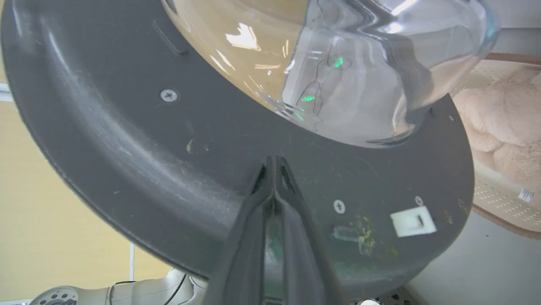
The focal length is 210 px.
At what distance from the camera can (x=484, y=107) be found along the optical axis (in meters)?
0.321

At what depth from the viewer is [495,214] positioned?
12.18 inches

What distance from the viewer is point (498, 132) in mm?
316

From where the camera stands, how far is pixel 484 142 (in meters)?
0.363

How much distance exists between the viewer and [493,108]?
1.008 feet

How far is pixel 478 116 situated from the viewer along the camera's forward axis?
13.25 inches

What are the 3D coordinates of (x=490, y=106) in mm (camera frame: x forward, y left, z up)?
(311, -350, 69)

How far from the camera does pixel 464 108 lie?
362 mm

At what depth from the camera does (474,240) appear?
0.442 meters

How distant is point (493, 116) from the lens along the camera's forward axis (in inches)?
12.26
